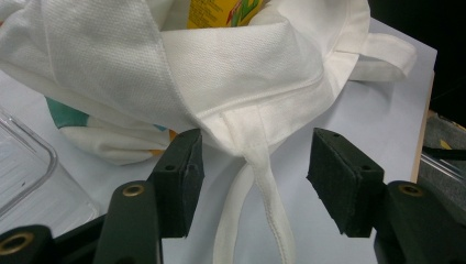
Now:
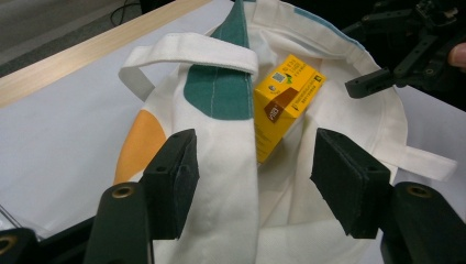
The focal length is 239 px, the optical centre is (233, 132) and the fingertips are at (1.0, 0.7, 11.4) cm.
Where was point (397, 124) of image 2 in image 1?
[360, 17]
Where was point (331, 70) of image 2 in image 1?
out of view
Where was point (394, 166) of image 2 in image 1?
[355, 54]
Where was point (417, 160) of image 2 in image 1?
[377, 44]
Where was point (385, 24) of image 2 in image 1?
out of view
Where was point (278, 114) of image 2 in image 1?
out of view
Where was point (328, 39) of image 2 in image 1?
out of view
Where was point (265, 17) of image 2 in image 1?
out of view
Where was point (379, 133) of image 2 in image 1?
[343, 29]
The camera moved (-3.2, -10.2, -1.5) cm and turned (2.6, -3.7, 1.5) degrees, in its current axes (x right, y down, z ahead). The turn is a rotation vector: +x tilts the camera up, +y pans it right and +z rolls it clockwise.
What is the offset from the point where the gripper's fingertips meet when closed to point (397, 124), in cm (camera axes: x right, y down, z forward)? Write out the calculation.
In image 1: (360, 17)
Lens distortion: small
Without the rotation = (360, 17) rotated by (-2.6, 3.7, -1.5) degrees = (375, 23)
Parallax in y = 23 - 124 = -101 px
Pixels from centre = 23 - 132 = -109 px
Depth = (focal length * move down - pixels from centre * move ahead) / parallax = (239 * (-10.2) - (-109) * (-1.5)) / (-101) = (-2437.8 - 163.5) / (-101) = -2601.3 / (-101) = 25.8 cm
Right of the camera: about 17.9 cm
Down from the camera: about -0.8 cm
From the fingertips = (right, down, depth) - fingertips = (17.9, -0.8, 25.8) - (1.0, 0.7, 11.4) = (16.9, -1.5, 14.4) cm
If I closed now, would that point be between the fingertips? no
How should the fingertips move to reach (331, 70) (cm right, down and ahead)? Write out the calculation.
In image 1: out of view, so can't triangulate
Depth: about 28.4 cm
Right of the camera = (x - centre x) * depth / focal length = (331 - 233) * 28.4 / 239 = 11.6 cm
Down from the camera = (y - centre y) * depth / focal length = (70 - 132) * 28.4 / 239 = -7.4 cm
From the fingertips = (right, down, depth) - fingertips = (11.6, -7.4, 28.4) - (1.0, 0.7, 11.4) = (10.6, -8.1, 17.0) cm
If I closed now, would that point be between the fingertips? no
